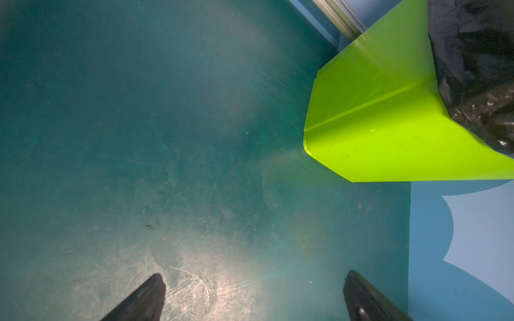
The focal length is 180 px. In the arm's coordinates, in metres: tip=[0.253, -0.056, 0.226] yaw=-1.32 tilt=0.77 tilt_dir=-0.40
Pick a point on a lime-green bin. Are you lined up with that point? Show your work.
Lime-green bin: pixel (381, 132)
Spot straight below the gripper: (181, 225)
Offset right in the image ≈ 0.257 m
Offset up in the image ≈ 0.132 m
Image right, in the arm's axes = (cos(yaw), sin(yaw)) = (cos(-1.32), sin(-1.32)) = (0.248, -0.969)
Image up, in the arm's axes = (-sin(yaw), cos(yaw)) = (0.969, 0.248)
Move = offset right × image right + offset up × image up = 0.257 × (0.248, -0.969) + 0.132 × (0.969, 0.248) = (0.192, -0.216) m
Goal = tip + move = (0.253, -0.056) + (0.192, -0.216) = (0.445, -0.272) m
Length of the move = √(0.192² + (-0.216)²) = 0.289 m
Lined up (within 0.02 m)? 0.289 ≥ 0.02, so no
